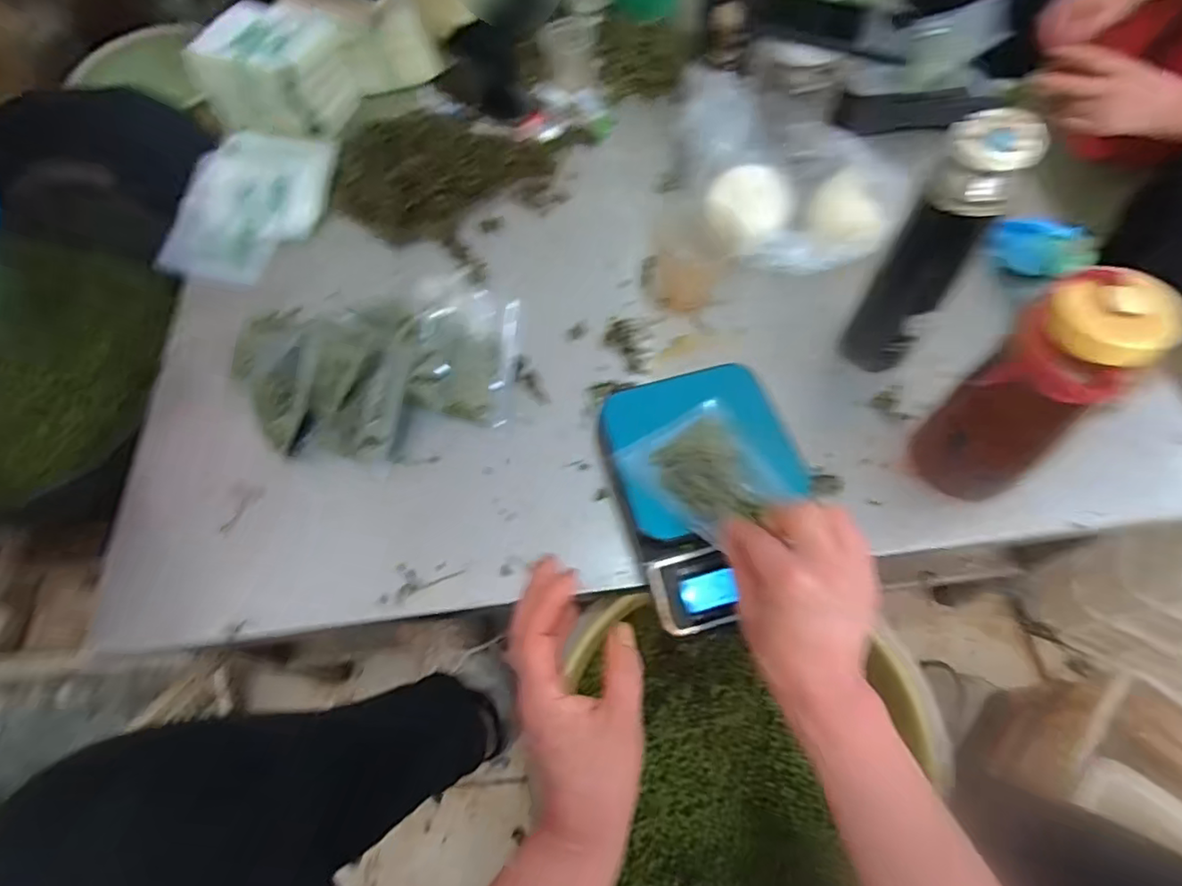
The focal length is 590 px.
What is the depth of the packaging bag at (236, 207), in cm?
71.0
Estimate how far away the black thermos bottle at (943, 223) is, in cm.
47.4
